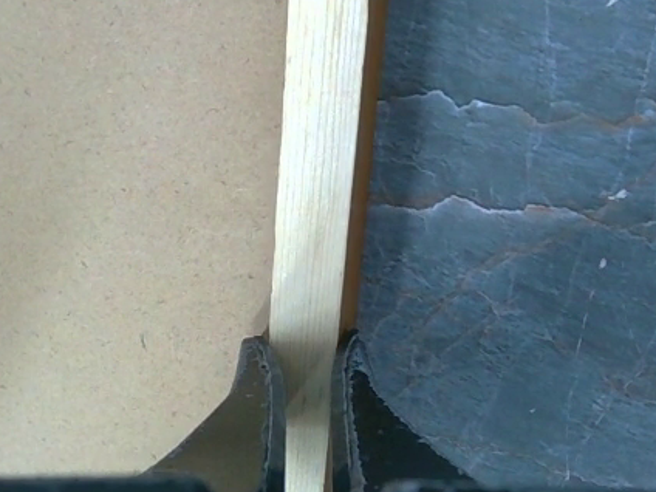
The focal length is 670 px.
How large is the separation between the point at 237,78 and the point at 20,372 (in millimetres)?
100

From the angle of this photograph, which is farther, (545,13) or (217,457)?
(545,13)

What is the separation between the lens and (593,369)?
146 millimetres

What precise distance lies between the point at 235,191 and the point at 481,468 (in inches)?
3.45

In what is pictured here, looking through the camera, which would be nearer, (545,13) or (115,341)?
(545,13)

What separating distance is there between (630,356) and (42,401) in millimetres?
148

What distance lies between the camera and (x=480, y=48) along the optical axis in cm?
13.5

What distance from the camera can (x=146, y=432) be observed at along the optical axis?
0.572 feet

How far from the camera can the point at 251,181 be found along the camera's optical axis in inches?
5.92

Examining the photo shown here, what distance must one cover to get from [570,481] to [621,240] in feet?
0.193

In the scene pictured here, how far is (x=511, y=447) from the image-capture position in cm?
15.5

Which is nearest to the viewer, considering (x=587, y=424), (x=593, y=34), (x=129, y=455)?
(x=593, y=34)

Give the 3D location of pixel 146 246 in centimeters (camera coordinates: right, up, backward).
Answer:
(-4.4, 0.0, -16.1)

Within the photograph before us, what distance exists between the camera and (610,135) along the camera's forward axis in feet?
0.437

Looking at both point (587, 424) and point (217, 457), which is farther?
point (587, 424)

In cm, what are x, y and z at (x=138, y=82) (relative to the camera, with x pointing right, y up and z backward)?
(-4.2, 3.6, -15.0)

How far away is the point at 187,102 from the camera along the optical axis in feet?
0.489

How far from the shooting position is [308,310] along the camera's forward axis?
143mm

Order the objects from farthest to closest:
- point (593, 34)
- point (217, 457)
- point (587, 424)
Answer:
point (587, 424) > point (593, 34) > point (217, 457)

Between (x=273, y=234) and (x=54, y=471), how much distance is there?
97 millimetres

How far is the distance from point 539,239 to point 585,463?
0.180 feet

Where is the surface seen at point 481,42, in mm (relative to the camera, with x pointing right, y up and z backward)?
(30, 40, -134)

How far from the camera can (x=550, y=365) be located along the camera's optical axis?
0.148 meters
